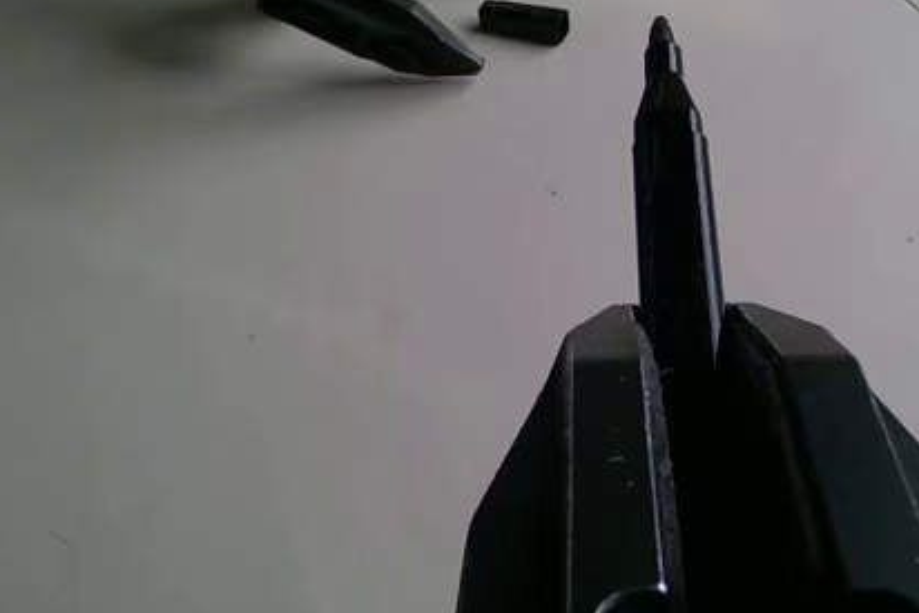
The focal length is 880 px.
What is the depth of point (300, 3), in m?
0.28
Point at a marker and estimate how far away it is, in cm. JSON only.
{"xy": [674, 177], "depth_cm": 10.1}
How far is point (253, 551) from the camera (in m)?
0.19
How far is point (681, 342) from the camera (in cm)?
9.0
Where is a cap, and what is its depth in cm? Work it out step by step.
Location: (525, 23)
Edge pixels: (477, 17), (568, 29)
Apparent span = √((568 - 477)² + (29 - 17)²) = 92 px
True span ≈ 3.3 cm
Distance = focal length · true span / apparent span = 880 · 3.3 / 92 = 31.6 cm
